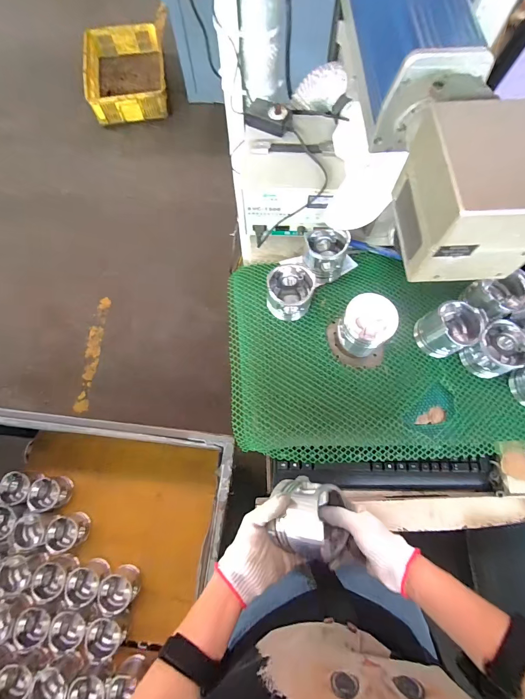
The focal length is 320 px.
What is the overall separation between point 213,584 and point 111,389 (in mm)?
1289

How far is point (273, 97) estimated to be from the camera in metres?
0.707

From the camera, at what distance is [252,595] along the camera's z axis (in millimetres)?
395

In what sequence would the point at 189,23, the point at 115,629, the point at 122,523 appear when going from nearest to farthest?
the point at 115,629 → the point at 122,523 → the point at 189,23

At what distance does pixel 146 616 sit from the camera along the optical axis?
0.888 metres

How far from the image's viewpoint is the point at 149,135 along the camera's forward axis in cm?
178.4

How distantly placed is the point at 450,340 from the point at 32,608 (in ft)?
3.894

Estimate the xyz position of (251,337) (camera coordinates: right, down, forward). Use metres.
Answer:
(-0.022, -0.025, 0.649)

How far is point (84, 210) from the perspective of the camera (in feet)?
5.434

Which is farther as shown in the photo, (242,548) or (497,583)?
(497,583)

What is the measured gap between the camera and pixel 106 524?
95.2 cm

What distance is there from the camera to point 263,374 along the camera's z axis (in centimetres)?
62.5

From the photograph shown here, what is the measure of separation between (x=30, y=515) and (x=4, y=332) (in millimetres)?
997

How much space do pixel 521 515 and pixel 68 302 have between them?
6.068 feet

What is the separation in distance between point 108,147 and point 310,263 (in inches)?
67.50

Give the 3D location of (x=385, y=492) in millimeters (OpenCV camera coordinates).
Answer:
(252, 292, 651)

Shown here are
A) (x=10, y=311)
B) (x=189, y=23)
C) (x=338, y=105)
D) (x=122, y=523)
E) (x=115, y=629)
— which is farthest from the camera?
(x=10, y=311)

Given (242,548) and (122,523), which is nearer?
(242,548)

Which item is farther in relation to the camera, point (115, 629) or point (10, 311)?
point (10, 311)

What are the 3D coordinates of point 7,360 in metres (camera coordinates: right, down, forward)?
(-1.208, 0.052, 1.504)

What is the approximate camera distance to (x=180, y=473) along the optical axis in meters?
1.024

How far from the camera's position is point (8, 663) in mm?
789

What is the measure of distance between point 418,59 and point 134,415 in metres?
1.579
